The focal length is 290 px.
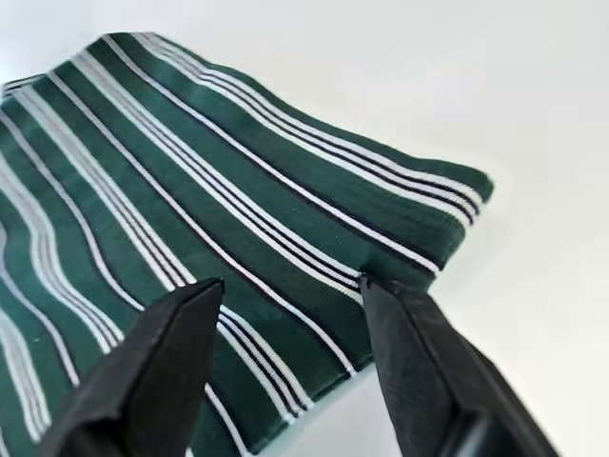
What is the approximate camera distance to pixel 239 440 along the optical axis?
93 millimetres

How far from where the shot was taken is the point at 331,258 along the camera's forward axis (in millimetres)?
107

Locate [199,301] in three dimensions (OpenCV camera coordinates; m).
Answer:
(-0.028, 0.015, 0.080)

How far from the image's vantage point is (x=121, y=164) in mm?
153

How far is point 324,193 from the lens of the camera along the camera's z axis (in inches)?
4.57

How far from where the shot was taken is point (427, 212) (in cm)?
10.0

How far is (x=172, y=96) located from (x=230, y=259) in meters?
0.110

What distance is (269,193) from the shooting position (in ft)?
0.409

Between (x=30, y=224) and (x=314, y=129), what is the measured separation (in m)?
0.158

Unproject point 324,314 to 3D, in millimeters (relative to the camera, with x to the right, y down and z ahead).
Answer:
(8, 23, 100)

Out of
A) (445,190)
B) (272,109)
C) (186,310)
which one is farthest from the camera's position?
(272,109)

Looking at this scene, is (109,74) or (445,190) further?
(109,74)

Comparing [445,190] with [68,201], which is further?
[68,201]

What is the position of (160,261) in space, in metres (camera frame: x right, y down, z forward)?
(-0.063, 0.006, 0.128)

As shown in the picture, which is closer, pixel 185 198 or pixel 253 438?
pixel 253 438

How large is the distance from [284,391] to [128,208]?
0.114m

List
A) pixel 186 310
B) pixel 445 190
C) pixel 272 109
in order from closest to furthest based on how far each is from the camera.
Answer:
pixel 186 310
pixel 445 190
pixel 272 109

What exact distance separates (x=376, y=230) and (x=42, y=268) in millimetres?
161

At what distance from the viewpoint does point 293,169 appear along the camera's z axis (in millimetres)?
124

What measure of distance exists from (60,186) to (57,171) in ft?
0.036

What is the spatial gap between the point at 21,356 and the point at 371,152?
0.584ft

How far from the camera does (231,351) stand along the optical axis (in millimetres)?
105

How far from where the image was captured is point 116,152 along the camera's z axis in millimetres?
157
